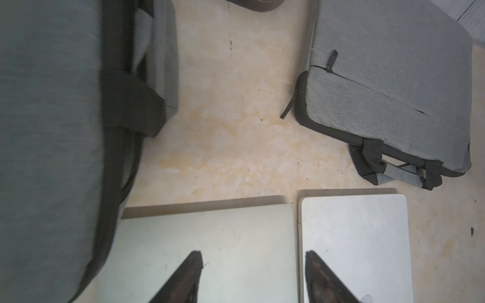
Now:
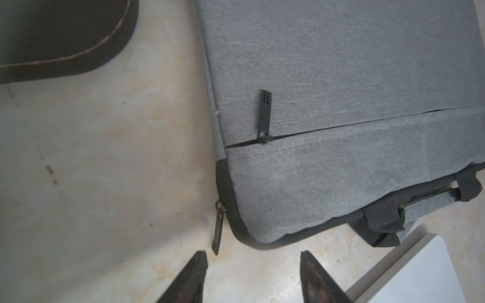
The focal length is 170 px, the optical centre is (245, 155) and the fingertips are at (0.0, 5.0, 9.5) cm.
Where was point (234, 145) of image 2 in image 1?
[314, 66]
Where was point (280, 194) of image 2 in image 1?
[325, 103]
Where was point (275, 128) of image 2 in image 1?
[334, 69]
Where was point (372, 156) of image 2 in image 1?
[377, 113]
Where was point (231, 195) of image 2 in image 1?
[304, 88]
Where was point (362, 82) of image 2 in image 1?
[384, 73]
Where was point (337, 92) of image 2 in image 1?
[369, 70]
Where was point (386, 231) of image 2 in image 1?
[372, 164]
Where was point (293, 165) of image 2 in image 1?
[336, 92]
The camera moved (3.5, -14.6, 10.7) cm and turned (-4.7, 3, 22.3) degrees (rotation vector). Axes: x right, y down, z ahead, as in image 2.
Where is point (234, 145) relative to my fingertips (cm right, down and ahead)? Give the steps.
Same point in image 1: (314, 66)
Lens distortion: small, but non-square pixels can throw off triangulation
Depth ≈ 10.9 cm
Right of the camera = (x - centre x) * depth / focal length = (234 - 245) * 10.9 / 170 = -0.7 cm
Down from the camera = (y - centre y) * depth / focal length = (145 - 155) * 10.9 / 170 = -0.6 cm
From the fingertips = (right, down, depth) - fingertips = (-0.7, -0.6, 10.9) - (0.0, 5.0, 9.5) = (-0.7, -5.6, 1.4) cm
Between the fingers? no
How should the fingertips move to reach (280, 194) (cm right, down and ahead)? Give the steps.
Same point in image 1: (325, 103)
Lens distortion: small
Corrected for the turn = (325, 103) rotated by (4.7, -3, -22.3) degrees = (289, 63)
Disparity in y = 63 - 194 = -131 px
Pixels from centre = 63 - 155 = -92 px
Depth = (focal length * move down - pixels from centre * move ahead) / disparity = (170 * (-14.6) - (-92) * 10.7) / (-131) = (-2482 - (-984.4)) / (-131) = -1497.6 / (-131) = 11.4 cm
Right of the camera = (x - centre x) * depth / focal length = (280 - 245) * 11.4 / 170 = 2.3 cm
Down from the camera = (y - centre y) * depth / focal length = (194 - 155) * 11.4 / 170 = 2.6 cm
From the fingertips = (right, down, depth) - fingertips = (2.3, 2.6, 11.4) - (0.0, 5.0, 9.5) = (2.3, -2.4, 1.9) cm
Between the fingers? no
